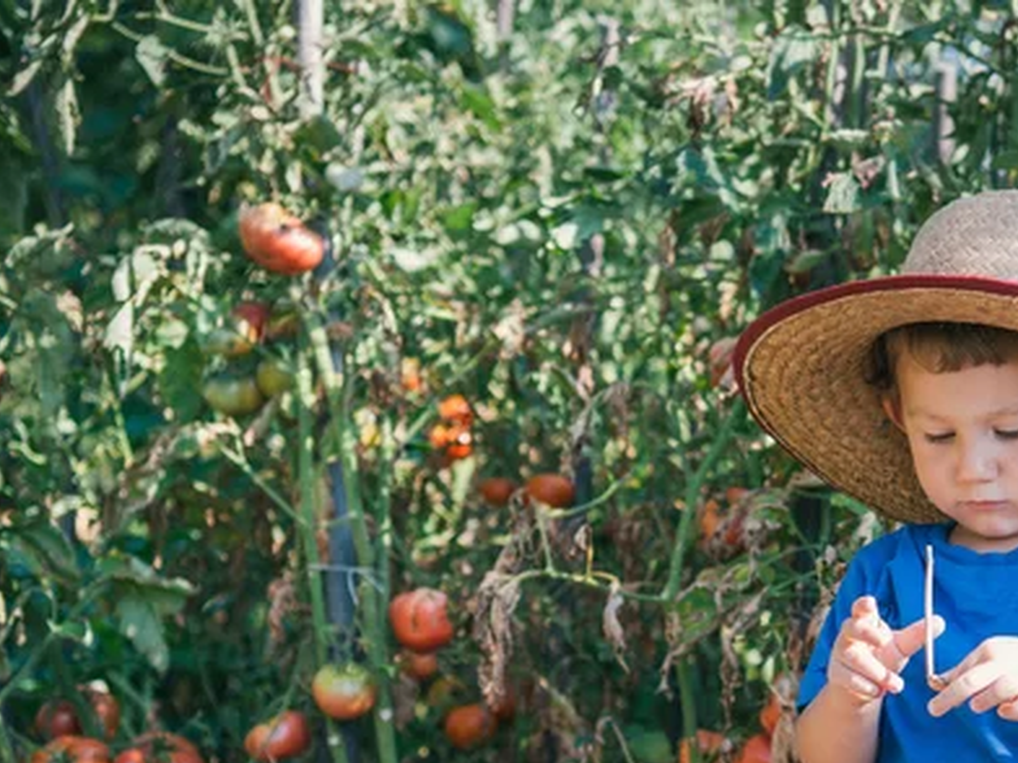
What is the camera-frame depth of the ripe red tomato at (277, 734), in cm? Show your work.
Edges: (245, 750), (309, 726)
Real span across the view ≈ 8.6 cm
Apparent span = √((309 - 245)² + (750 - 726)²) = 68 px
Focal length ≈ 1780 px
Distance from the camera = focal length × real span / apparent span = 1780 × 8.6 / 68 = 225.1 cm
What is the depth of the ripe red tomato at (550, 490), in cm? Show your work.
Edges: (525, 490), (575, 490)
Real span across the view ≈ 6.6 cm
Apparent span = 575 - 525 = 50 px
Distance from the camera = focal length × real span / apparent span = 1780 × 6.6 / 50 = 235.0 cm
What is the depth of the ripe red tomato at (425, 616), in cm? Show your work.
Edges: (420, 587), (420, 654)
Real span across the view ≈ 8.3 cm
Apparent span = 654 - 587 = 67 px
Distance from the camera = focal length × real span / apparent span = 1780 × 8.3 / 67 = 220.5 cm
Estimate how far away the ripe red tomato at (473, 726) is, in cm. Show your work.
Edges: (443, 726), (496, 726)
Real span across the view ≈ 7.2 cm
Apparent span = 496 - 443 = 53 px
Distance from the camera = focal length × real span / apparent span = 1780 × 7.2 / 53 = 241.8 cm
